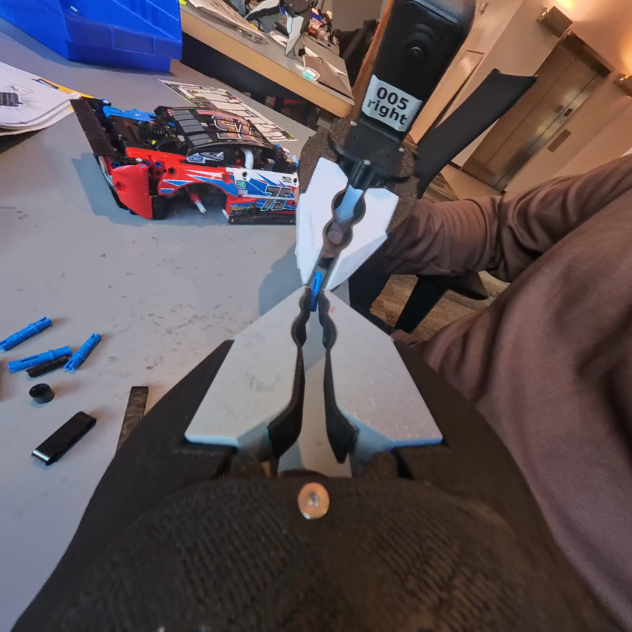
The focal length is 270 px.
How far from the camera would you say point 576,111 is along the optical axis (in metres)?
4.362

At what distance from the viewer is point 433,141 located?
1.146m

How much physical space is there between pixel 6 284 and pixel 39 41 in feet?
1.547

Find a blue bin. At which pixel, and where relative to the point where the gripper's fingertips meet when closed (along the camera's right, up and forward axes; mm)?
[95,31], offset (-305, 380, 215)

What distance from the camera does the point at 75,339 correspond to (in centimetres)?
15.7

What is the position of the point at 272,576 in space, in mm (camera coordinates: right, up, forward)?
(-7, -40, 41)

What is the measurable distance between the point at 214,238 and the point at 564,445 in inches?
12.72

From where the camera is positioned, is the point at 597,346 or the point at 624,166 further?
the point at 624,166

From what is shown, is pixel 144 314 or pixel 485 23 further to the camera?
pixel 485 23

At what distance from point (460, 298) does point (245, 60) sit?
1.857m

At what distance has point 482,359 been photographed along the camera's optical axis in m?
0.247

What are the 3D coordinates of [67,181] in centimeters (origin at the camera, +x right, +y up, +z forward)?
(-21.8, 11.8, 23.2)

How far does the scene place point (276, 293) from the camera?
24.8 centimetres

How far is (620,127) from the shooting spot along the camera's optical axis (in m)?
3.851

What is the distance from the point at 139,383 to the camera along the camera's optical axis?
15.6 centimetres

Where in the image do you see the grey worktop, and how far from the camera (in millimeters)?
(137,273), 202 millimeters

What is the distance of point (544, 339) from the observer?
0.215 meters

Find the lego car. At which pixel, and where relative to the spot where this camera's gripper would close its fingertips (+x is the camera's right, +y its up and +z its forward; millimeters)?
(191, 171), offset (-110, 114, 84)

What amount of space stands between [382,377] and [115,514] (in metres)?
0.069

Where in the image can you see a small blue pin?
[315,290]

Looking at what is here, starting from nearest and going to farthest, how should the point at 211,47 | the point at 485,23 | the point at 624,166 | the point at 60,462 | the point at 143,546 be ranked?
the point at 143,546 < the point at 60,462 < the point at 624,166 < the point at 211,47 < the point at 485,23
